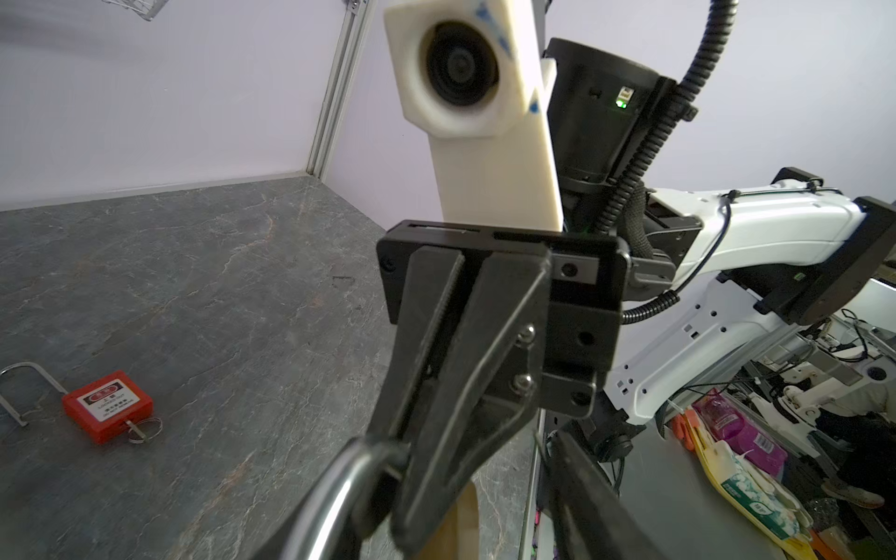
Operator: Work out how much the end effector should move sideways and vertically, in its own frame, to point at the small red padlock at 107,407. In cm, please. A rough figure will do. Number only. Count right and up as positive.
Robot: -29, -13
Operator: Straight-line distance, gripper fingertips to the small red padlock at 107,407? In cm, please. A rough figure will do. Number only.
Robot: 35
